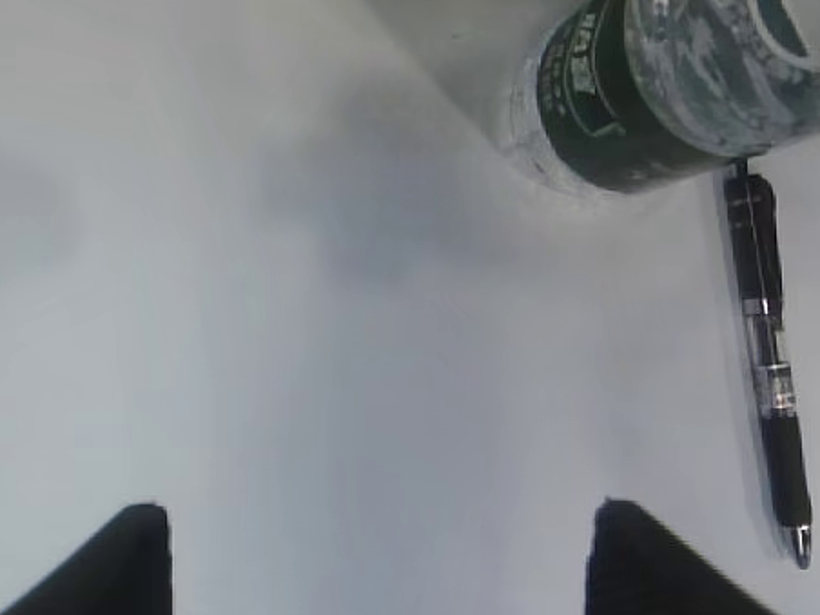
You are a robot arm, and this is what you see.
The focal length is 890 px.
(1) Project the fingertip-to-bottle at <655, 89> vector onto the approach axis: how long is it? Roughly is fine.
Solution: 0.12m.
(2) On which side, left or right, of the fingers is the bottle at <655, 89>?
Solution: Right.
